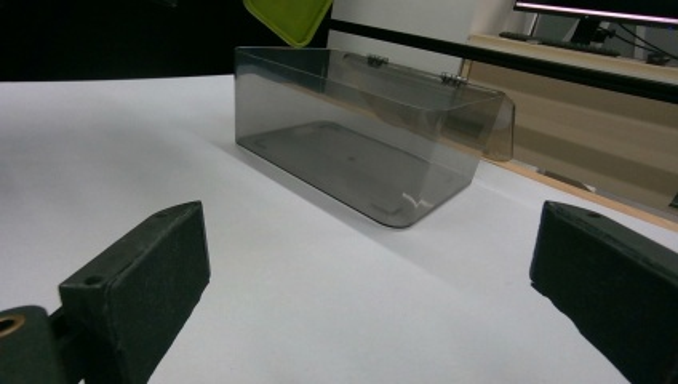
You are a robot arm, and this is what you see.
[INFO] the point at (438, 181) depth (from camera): 29 cm
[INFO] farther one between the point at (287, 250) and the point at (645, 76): The point at (645, 76)
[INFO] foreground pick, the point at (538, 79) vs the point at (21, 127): The point at (21, 127)
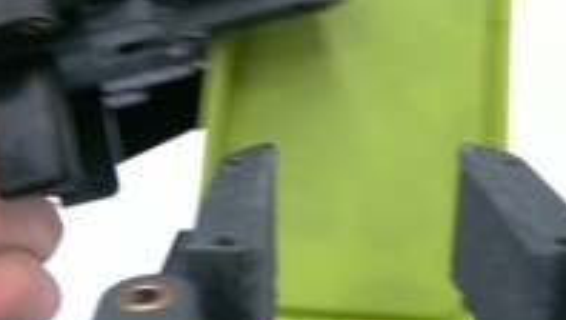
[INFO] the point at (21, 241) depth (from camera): 15 cm
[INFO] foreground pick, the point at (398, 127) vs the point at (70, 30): The point at (70, 30)
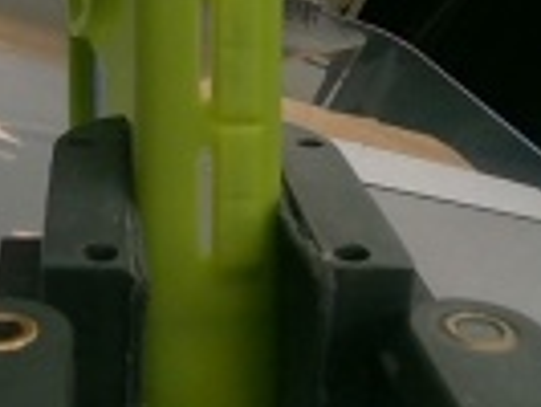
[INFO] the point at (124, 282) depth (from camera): 8 cm
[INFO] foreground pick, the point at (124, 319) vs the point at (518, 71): The point at (124, 319)
